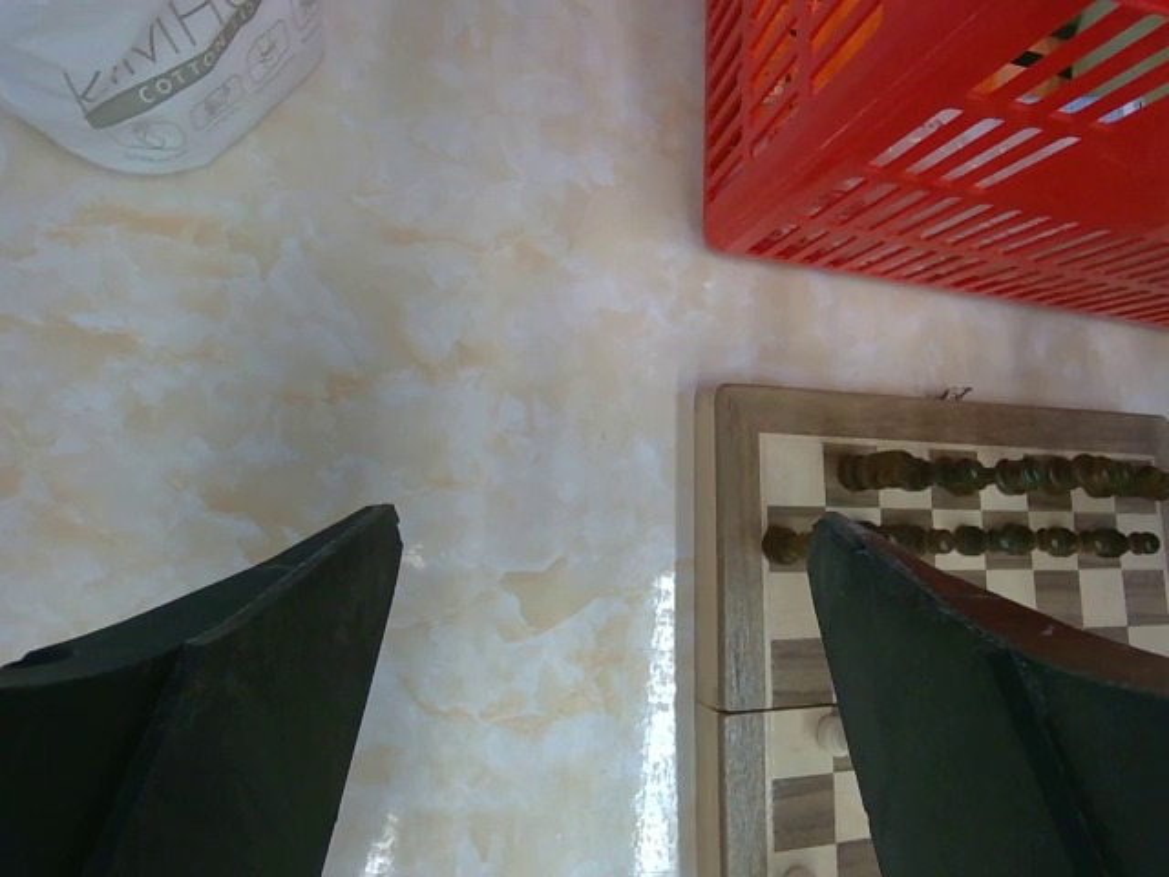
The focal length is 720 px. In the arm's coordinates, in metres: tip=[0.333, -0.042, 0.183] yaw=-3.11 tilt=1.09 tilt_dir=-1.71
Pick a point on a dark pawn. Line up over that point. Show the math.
Dark pawn: pixel (786, 547)
Where the gripper would land: (482, 555)
Offset right in the image ≈ 0.128 m
Offset up in the image ≈ 0.004 m
Image right, in the arm's axes = (cos(yaw), sin(yaw)) = (cos(-3.11), sin(-3.11)) = (-1.000, -0.032)
Image up, in the arm's axes = (-sin(yaw), cos(yaw)) = (0.032, -1.000)
Move = offset right × image right + offset up × image up = 0.128 × (-1.000, -0.032) + 0.004 × (0.032, -1.000) = (-0.128, -0.008) m
New position = tip + move = (0.333, -0.042) + (-0.128, -0.008) = (0.205, -0.050) m
Length of the move = √((-0.128)² + (-0.008)²) = 0.128 m
Lined up before the move (within 0.02 m)? 0.128 ≥ 0.02, so no
